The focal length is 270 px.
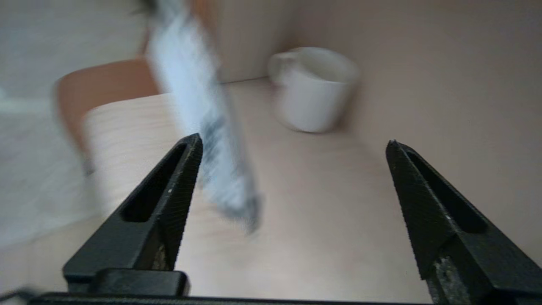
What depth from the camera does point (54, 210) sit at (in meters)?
1.02

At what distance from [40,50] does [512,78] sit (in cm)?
221.8

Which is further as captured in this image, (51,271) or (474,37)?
(51,271)

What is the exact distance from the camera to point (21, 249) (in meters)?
0.91

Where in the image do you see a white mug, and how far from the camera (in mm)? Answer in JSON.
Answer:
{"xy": [315, 89], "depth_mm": 359}

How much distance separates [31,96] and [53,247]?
0.90m

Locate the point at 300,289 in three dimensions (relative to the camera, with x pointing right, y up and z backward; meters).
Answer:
(0.026, -0.129, -0.254)

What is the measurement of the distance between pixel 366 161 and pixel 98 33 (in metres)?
2.17

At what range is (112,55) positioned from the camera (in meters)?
1.73

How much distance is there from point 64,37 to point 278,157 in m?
2.11

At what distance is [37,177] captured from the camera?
1.09 metres

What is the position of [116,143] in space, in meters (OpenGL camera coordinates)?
(-0.196, 0.011, -0.338)

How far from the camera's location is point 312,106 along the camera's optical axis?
374mm

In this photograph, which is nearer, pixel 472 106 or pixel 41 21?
pixel 472 106

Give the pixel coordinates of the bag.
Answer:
(199, 105)

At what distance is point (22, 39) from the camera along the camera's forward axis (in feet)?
5.53

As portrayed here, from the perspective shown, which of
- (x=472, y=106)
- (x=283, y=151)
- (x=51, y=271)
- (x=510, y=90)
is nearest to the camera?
(x=510, y=90)

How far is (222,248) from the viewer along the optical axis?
0.888ft

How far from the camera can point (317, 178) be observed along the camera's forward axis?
36.0cm
